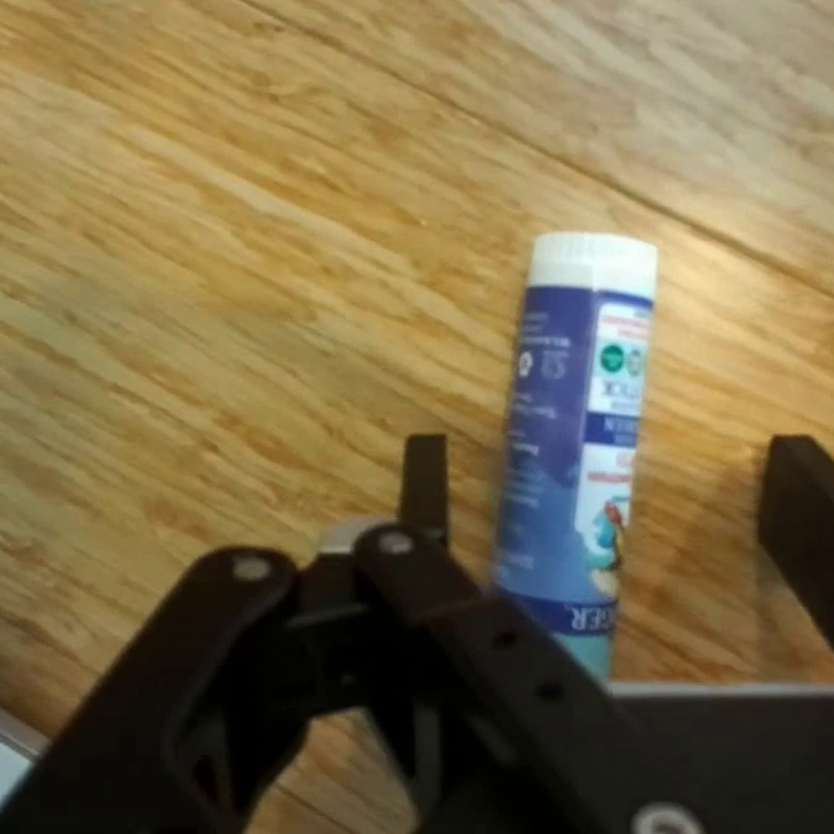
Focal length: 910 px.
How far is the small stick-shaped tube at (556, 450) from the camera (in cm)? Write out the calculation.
Physical size ≈ 2.4 cm
Endpoints: (505, 445), (634, 460)
Size in the image = √((634 - 505)² + (460 - 445)²) = 130 px
Distance from the camera = focal length × physical size / size in the image = 910 × 2.4 / 130 = 16.8 cm
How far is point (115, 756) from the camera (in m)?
0.087
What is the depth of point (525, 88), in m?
0.181
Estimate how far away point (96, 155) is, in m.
0.195
